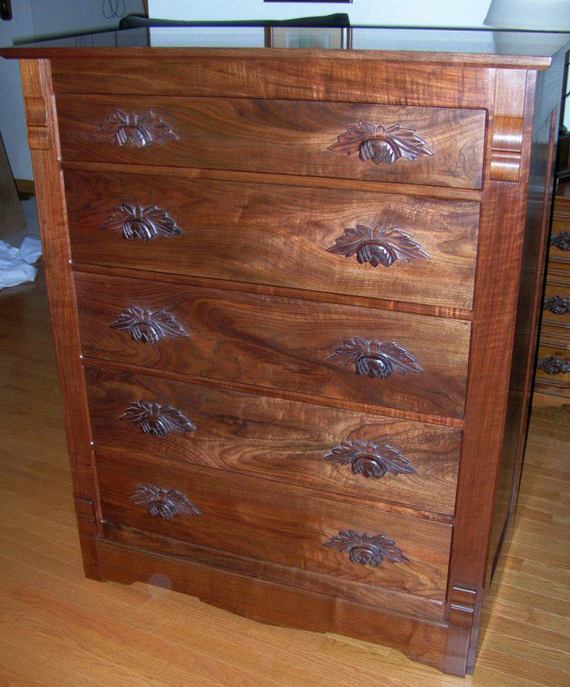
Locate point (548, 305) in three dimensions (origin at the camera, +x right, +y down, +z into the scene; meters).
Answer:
(0.73, -0.10, 2.20)

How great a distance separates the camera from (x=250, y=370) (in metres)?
1.37

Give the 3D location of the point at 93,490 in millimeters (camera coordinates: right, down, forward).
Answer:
(-391, 299, 1617)

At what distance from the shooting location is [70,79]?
1.31 meters

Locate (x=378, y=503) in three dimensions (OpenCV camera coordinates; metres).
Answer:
(0.16, 0.28, 1.37)

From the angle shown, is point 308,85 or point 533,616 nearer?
point 308,85

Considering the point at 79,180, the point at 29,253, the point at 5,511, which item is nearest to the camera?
the point at 79,180

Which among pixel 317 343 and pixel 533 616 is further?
pixel 533 616

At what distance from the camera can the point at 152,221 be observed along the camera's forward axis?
4.40ft

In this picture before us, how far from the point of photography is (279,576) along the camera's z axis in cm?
150

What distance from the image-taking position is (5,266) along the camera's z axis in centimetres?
365

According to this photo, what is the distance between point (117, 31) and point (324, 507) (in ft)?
3.47

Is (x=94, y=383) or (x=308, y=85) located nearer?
(x=308, y=85)

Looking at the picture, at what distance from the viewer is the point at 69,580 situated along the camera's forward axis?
1.70m

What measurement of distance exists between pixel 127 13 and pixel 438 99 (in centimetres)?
468

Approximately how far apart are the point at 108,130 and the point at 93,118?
0.03m

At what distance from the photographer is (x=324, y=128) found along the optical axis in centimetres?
117

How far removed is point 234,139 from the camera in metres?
1.23

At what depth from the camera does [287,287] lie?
4.23ft

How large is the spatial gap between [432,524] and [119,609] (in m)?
0.68

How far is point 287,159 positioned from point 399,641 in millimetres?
888

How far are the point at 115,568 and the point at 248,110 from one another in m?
0.99

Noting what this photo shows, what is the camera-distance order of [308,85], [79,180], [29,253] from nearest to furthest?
[308,85] → [79,180] → [29,253]
